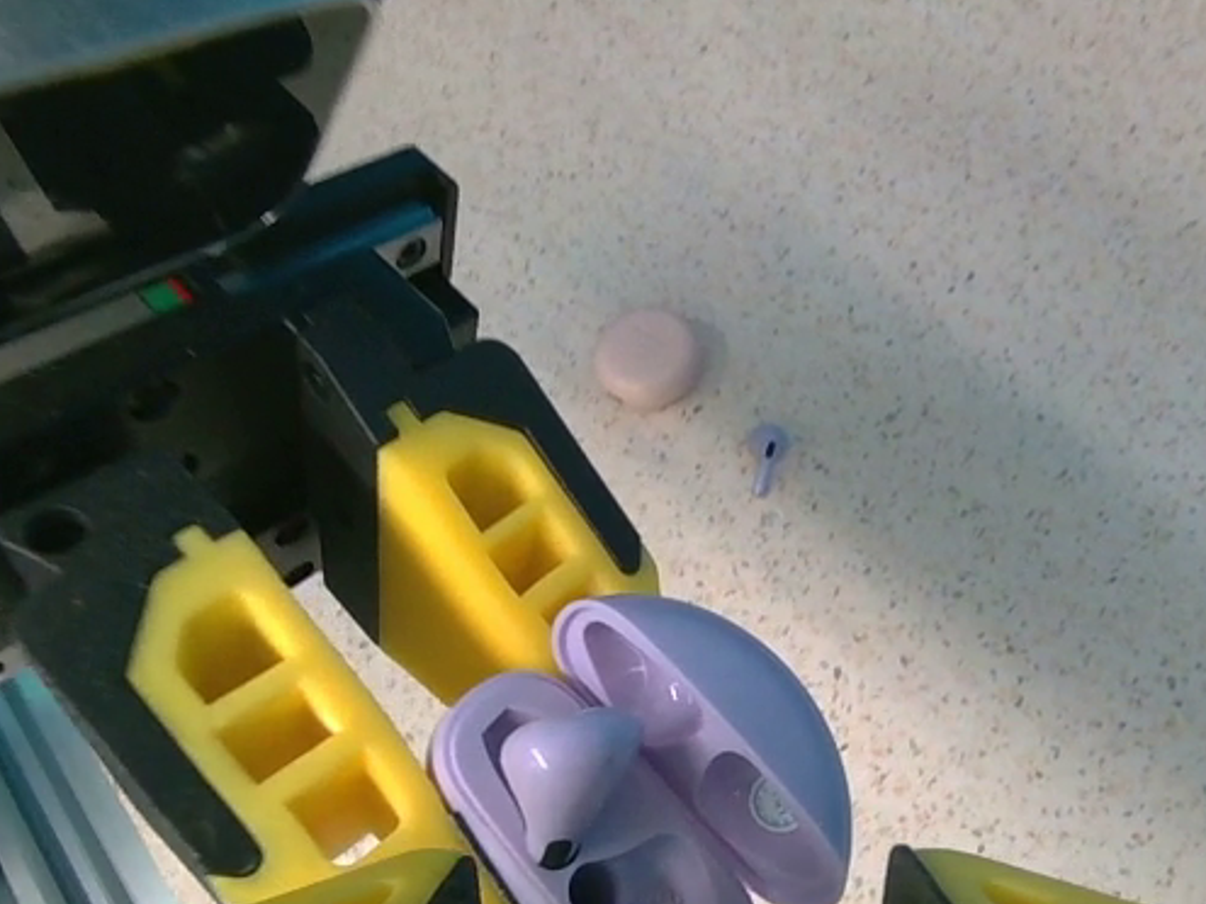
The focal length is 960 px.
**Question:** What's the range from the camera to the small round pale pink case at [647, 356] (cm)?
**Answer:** 42.6 cm.

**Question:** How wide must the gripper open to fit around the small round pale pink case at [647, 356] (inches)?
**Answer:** 1.9 in.

